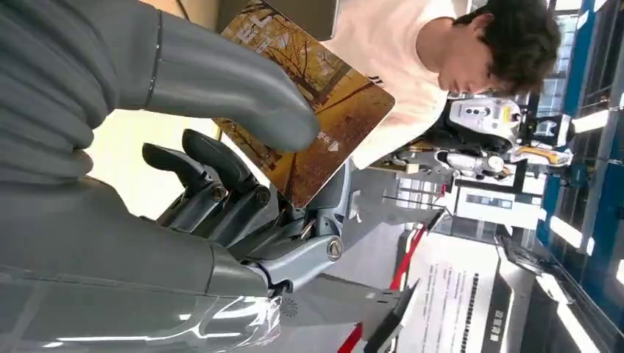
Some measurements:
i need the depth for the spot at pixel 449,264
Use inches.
231.0 inches

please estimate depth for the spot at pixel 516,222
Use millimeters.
5497 millimeters

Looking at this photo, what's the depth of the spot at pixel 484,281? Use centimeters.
565.0 centimeters

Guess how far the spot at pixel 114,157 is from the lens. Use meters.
0.400 meters

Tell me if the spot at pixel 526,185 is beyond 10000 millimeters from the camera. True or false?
false

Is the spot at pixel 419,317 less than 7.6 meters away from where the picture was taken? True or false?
true

